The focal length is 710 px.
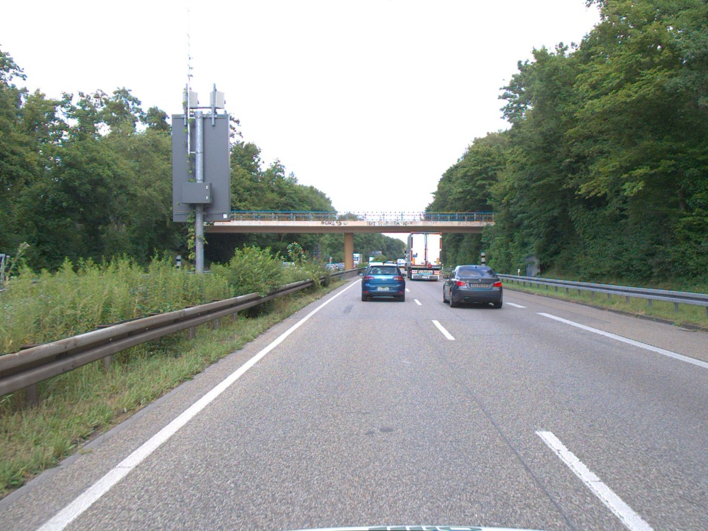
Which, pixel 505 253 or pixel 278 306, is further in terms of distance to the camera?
pixel 505 253

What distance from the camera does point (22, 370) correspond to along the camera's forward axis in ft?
20.2

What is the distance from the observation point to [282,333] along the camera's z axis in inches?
612

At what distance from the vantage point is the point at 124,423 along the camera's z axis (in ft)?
22.5

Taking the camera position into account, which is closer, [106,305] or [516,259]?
[106,305]

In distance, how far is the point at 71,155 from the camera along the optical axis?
4133 cm

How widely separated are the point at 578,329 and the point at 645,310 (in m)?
6.34

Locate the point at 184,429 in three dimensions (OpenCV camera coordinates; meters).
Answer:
(-1.54, 1.42, 6.59)

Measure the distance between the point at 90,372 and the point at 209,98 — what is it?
389 inches

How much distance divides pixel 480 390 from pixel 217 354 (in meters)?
4.49

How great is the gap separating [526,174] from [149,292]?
33.9m

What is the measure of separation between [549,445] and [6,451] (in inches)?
168

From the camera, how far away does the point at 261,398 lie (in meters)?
8.09

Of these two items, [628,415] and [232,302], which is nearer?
[628,415]

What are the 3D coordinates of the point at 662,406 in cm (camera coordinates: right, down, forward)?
(337, 148, 768)

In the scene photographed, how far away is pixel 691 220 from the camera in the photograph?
26144 millimetres

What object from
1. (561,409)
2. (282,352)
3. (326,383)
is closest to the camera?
(561,409)

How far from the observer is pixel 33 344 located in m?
7.22

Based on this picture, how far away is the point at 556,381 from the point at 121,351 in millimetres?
5453

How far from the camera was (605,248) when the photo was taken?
3672 cm

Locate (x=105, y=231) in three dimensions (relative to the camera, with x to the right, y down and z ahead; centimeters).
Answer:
(-1808, -239, 5292)

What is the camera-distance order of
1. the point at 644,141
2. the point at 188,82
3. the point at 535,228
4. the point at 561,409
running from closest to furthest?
the point at 561,409 → the point at 188,82 → the point at 644,141 → the point at 535,228

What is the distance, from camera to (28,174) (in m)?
35.5
